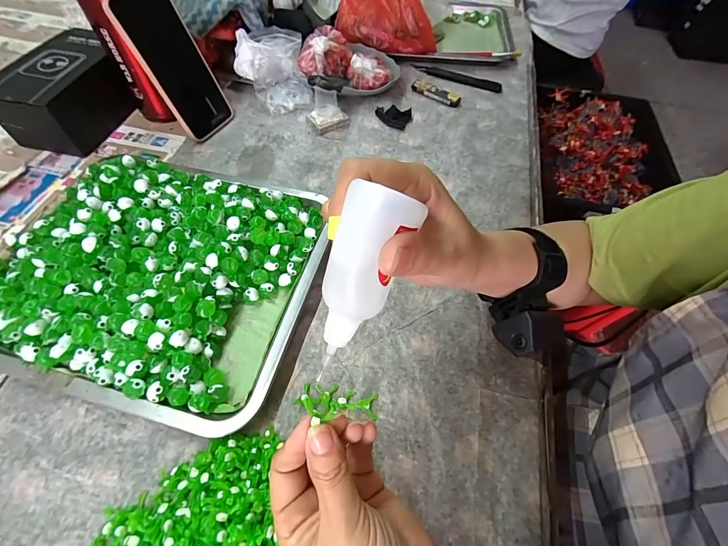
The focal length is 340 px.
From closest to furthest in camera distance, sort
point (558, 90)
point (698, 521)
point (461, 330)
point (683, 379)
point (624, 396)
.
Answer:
point (698, 521)
point (683, 379)
point (624, 396)
point (461, 330)
point (558, 90)

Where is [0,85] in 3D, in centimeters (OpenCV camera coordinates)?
(-42.4, -21.8, 39.7)

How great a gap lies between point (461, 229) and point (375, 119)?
1.235 feet

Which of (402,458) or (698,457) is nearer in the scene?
(698,457)

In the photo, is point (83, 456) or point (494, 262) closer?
point (494, 262)

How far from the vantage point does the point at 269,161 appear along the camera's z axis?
45.0cm

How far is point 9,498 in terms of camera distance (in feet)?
0.818

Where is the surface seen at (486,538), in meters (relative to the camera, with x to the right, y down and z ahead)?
(0.086, 0.187, 0.243)

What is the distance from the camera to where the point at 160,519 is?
0.769 feet

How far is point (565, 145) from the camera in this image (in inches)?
31.85

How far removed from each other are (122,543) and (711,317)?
40.1cm

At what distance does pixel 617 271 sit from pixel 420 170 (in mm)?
208

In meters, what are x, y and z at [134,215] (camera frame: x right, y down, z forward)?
(-0.234, -0.058, 0.348)

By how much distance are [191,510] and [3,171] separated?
1.612ft

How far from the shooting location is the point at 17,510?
246 mm

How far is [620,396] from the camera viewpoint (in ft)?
0.874

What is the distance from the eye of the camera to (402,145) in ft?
1.549

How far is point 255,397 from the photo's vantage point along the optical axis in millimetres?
276

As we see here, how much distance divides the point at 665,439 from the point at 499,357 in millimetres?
117

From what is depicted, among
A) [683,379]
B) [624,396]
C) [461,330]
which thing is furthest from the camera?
[461,330]

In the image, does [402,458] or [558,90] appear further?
[558,90]

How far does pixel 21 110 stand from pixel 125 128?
0.106 meters

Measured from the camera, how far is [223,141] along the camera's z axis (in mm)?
469
